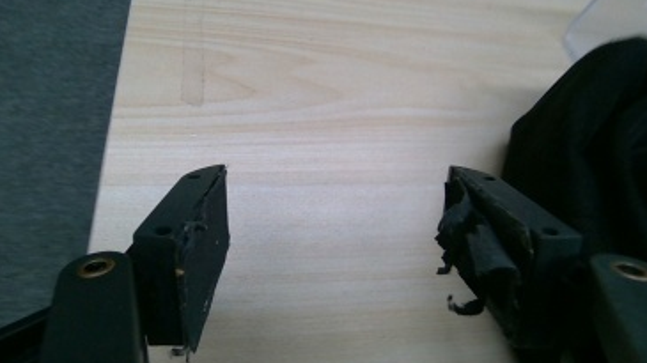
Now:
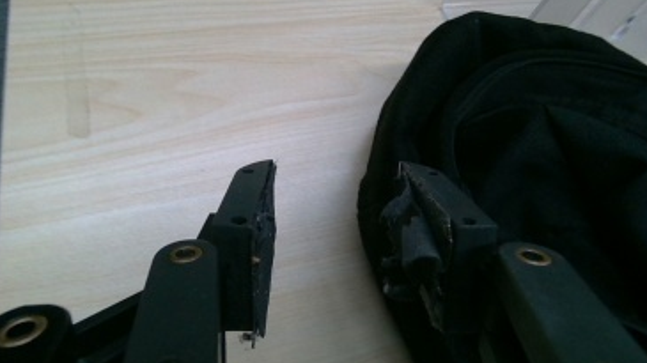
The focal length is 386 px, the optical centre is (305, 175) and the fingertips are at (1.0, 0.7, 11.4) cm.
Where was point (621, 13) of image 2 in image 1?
out of view
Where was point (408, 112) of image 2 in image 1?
[581, 126]
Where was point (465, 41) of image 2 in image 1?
[633, 64]
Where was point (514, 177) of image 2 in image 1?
out of view
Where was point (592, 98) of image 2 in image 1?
out of view
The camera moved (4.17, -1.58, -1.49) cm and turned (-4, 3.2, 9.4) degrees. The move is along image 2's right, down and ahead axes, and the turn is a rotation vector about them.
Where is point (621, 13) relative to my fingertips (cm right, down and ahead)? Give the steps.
Match in image 1: out of view, so can't triangulate
Depth by eye: about 21.1 cm
Right of the camera: about 17.5 cm
Down from the camera: about -9.0 cm
Offset = (right, down, depth) - fingertips = (17.5, -9.0, 21.1) - (1.0, 0.7, 11.4) = (16.5, -9.7, 9.7) cm
Between the fingers? no
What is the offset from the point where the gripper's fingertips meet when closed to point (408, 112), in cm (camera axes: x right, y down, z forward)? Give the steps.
Match in image 1: (581, 126)
Lens distortion: small
Without the rotation = (581, 126) rotated by (4, -3.2, -9.4) degrees = (540, 59)
Shift in x = 540 - 408 = 132 px
Pixels from centre = 540 - 305 = 235 px
Depth = (focal length * move right - pixels from centre * move ahead) / shift = (386 * 4.17 - 235 * (-1.49)) / 132 = (1609.62 - (-350.15)) / 132 = 1959.77 / 132 = 14.8 cm
Right of the camera = (x - centre x) * depth / focal length = (408 - 305) * 14.8 / 386 = 3.9 cm
Down from the camera = (y - centre y) * depth / focal length = (112 - 175) * 14.8 / 386 = -2.4 cm
Offset = (right, down, depth) - fingertips = (3.9, -2.4, 14.8) - (1.0, 0.7, 11.4) = (2.9, -3.1, 3.4) cm
Between the fingers? no
